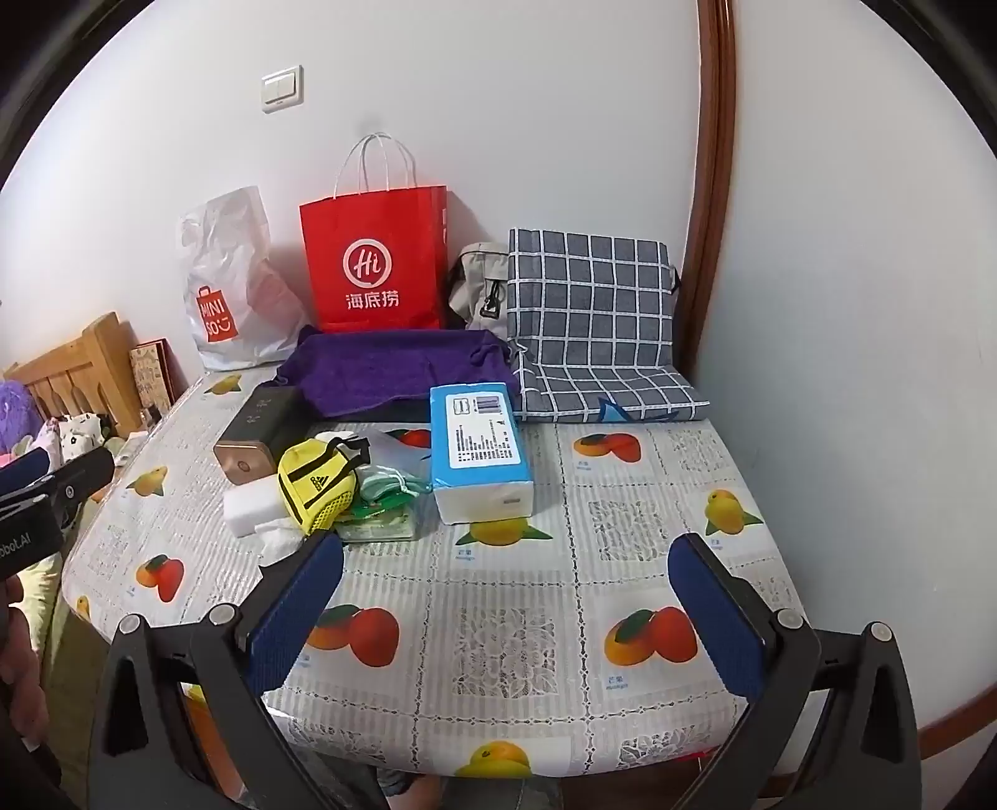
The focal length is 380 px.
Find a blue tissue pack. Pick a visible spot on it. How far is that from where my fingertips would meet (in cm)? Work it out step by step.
Where the fingertips would meet: at (511, 529), depth ≈ 12.9 cm
Blue tissue pack: at (483, 479), depth ≈ 32.8 cm
Ahead = object depth − fingertip depth = 32.8 − 12.9 = 19.9 cm
Right of the fingertips ≈ -2.3 cm
Down from the fingertips ≈ 1.2 cm
Total distance = √(ahead² + right² + down²) = √(19.9² + (-2.3)² + 1.2²) = 20.1 cm
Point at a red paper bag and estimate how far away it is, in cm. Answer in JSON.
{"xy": [375, 248], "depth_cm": 53.3}
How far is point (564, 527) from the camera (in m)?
0.355
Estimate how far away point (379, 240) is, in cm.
52.5
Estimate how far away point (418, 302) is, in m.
0.596
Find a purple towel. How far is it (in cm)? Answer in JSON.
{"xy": [348, 372], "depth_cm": 56.5}
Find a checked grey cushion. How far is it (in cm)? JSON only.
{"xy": [590, 302], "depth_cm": 54.8}
